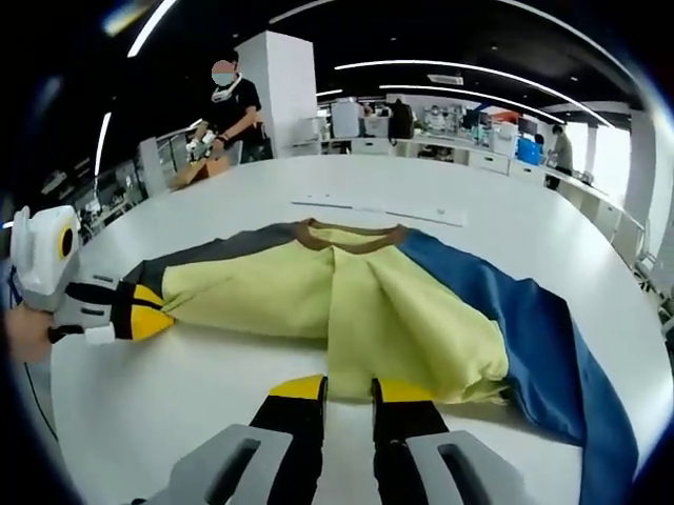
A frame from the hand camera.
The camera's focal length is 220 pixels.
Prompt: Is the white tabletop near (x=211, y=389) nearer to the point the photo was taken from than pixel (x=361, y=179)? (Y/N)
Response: Y

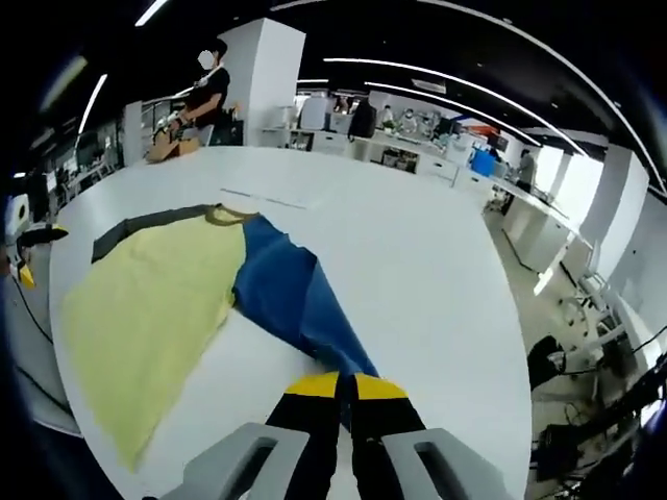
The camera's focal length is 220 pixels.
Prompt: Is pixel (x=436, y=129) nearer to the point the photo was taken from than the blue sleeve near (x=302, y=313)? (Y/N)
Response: N

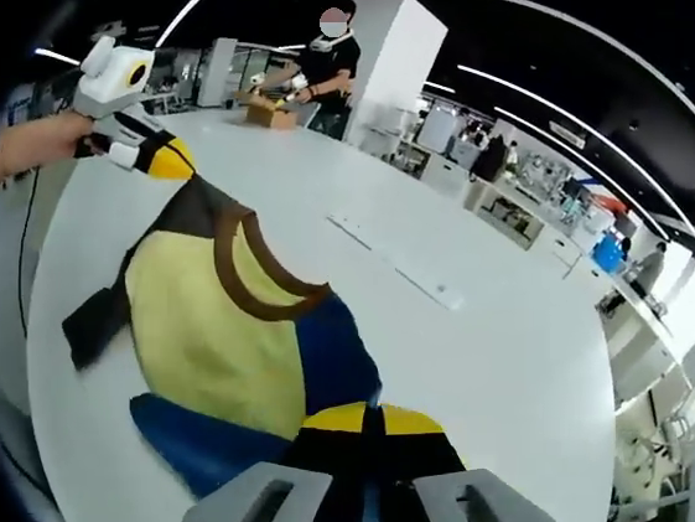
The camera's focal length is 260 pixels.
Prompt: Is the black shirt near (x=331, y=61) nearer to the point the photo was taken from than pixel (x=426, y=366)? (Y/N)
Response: N

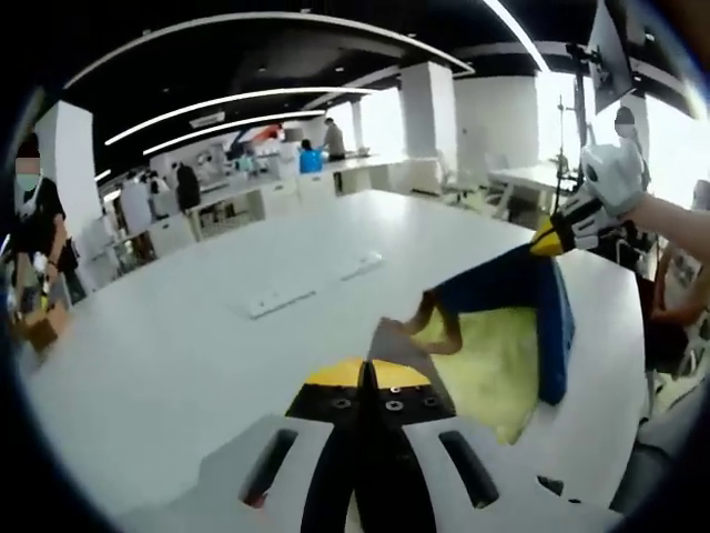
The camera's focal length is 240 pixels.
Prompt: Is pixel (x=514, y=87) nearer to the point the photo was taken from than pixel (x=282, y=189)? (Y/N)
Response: N

